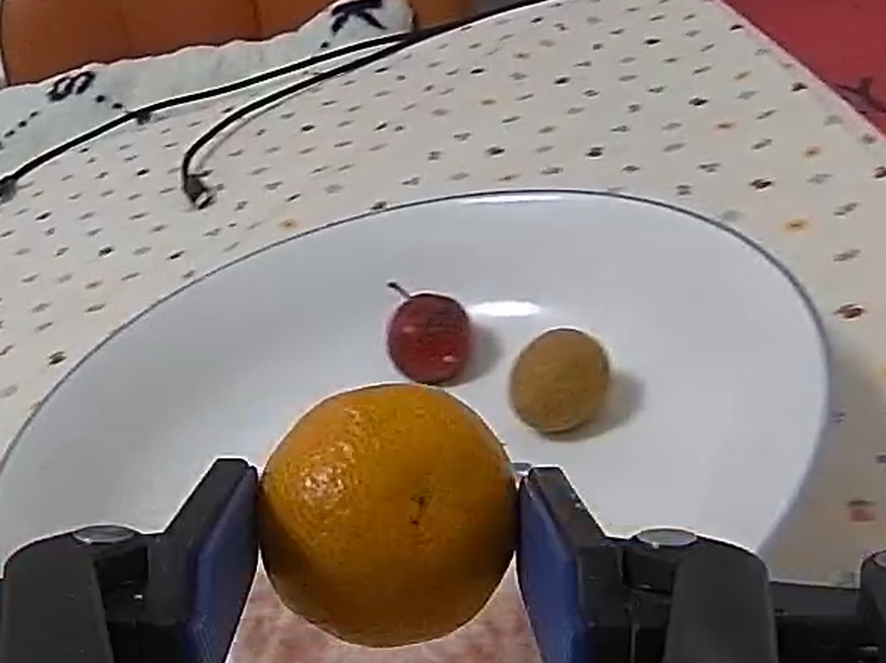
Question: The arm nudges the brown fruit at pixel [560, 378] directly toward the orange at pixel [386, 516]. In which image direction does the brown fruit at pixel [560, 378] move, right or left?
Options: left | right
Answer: left

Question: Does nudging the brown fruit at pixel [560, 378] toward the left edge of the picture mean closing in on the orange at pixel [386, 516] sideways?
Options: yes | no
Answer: yes

